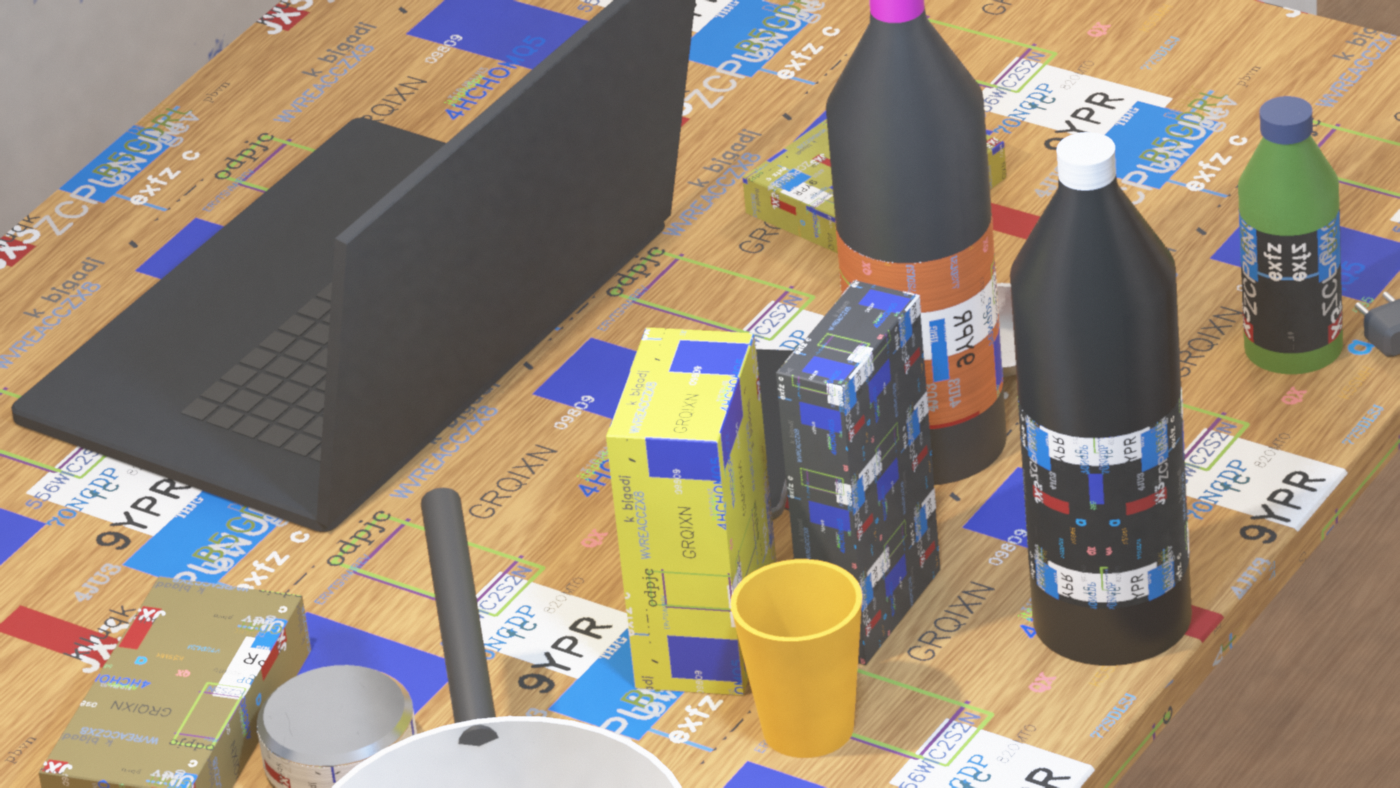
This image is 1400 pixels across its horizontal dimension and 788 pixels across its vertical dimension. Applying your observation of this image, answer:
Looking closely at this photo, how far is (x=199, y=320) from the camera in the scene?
3598 millimetres

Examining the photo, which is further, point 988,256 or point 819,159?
point 819,159

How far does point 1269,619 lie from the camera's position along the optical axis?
465.9 cm

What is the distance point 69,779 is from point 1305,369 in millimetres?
770

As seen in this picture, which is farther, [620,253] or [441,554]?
[620,253]

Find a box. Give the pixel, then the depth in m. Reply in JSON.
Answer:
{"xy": [863, 453], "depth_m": 3.228}

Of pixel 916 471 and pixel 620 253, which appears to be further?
pixel 620 253

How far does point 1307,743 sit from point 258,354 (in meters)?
1.244

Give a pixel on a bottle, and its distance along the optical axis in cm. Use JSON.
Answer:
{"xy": [1290, 245], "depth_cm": 342.7}

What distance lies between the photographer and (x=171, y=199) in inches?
146.77

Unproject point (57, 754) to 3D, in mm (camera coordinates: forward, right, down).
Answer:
(3228, -346, 194)

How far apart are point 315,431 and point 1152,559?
53.6 cm

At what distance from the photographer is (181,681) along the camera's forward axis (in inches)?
128.75

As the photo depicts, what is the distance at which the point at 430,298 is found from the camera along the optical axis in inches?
134.12

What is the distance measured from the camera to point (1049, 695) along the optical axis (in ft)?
10.702

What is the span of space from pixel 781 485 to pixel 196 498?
34.2 centimetres

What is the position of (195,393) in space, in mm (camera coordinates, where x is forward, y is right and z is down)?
(3537, -297, 0)

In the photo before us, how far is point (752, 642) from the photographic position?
3.190 metres

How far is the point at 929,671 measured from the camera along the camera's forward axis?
10.786 ft
